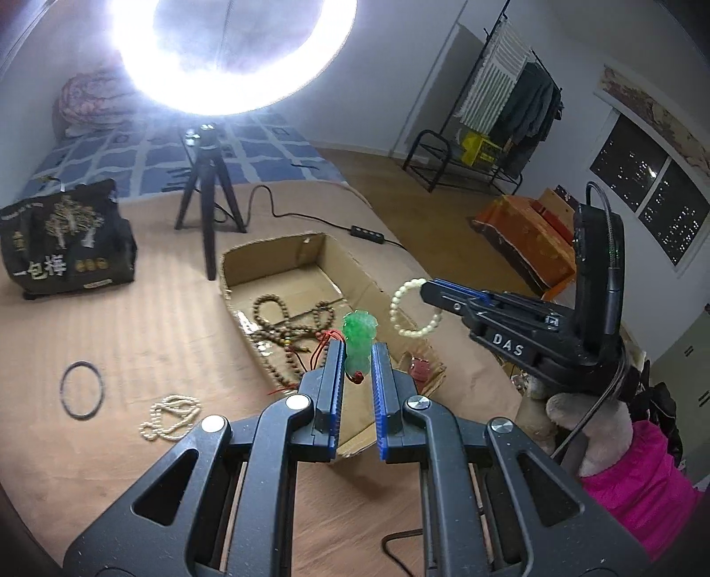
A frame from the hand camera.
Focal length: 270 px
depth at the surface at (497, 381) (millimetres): 389
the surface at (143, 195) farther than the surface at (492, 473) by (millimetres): 353
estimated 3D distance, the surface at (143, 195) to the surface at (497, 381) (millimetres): 744
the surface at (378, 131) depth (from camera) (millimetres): 1835
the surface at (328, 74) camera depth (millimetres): 1303
